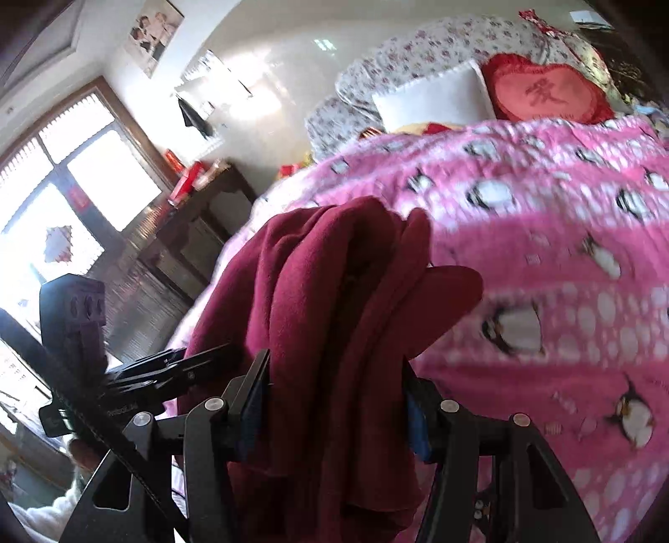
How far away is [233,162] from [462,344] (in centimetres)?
207.2

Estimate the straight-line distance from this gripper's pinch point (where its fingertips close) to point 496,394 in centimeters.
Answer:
12.1

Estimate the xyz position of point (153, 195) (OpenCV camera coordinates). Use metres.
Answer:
(-1.774, -0.930, 2.019)

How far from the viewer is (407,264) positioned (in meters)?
0.120

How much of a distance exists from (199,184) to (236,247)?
156.3 cm

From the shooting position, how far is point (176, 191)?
5.947ft

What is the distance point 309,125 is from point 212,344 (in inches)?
43.69

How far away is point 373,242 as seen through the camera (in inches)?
5.26

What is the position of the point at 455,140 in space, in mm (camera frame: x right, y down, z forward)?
(226, -266, 370)

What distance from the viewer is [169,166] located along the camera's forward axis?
2030 mm

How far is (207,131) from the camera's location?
157.2 cm

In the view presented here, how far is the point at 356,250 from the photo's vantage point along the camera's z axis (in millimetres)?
134

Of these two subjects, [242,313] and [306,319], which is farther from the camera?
[242,313]

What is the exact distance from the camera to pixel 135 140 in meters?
1.712

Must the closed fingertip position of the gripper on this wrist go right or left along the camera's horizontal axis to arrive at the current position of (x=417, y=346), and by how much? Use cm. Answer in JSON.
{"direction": "right", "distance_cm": 4.0}

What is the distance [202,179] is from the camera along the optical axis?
5.651ft

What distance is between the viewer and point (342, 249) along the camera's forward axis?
125 millimetres

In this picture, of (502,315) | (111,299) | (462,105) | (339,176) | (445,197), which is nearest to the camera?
(502,315)

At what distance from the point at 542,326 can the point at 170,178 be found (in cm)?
285.6

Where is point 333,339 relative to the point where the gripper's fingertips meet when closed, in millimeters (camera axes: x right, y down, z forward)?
(0, -13, -12)

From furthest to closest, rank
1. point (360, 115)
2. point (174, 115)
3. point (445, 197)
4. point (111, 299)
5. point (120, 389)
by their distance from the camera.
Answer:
1. point (111, 299)
2. point (174, 115)
3. point (360, 115)
4. point (445, 197)
5. point (120, 389)

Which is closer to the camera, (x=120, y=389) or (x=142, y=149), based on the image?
(x=120, y=389)

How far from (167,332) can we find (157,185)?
4.887 feet

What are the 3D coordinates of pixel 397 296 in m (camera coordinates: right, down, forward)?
(0.032, 0.004, 0.118)

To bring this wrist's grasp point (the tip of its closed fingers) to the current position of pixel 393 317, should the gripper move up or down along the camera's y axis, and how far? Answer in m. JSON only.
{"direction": "up", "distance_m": 0.022}

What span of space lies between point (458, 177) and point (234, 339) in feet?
0.972

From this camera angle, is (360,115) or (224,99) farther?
(224,99)
